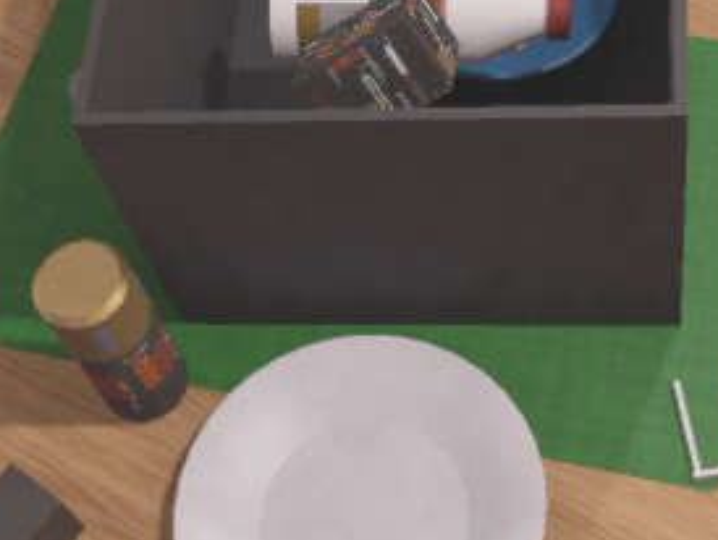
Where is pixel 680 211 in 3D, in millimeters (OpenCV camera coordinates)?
(164, -30, 827)

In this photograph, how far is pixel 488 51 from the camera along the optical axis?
0.920 metres

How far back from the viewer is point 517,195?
82.7 centimetres

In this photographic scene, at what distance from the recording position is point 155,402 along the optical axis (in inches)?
37.22

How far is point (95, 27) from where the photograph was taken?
832 mm

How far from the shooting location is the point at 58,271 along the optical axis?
2.847 ft

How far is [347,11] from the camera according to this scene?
3.005ft

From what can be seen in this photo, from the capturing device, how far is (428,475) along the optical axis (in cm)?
91.8

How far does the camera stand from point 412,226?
0.865 meters
